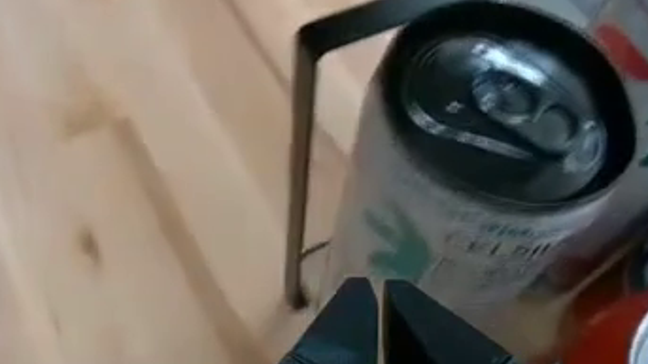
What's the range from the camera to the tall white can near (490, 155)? 12.5 cm
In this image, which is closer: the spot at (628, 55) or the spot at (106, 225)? the spot at (628, 55)
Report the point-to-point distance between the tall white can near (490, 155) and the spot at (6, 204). 27.9 cm
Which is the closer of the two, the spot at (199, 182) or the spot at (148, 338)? the spot at (148, 338)
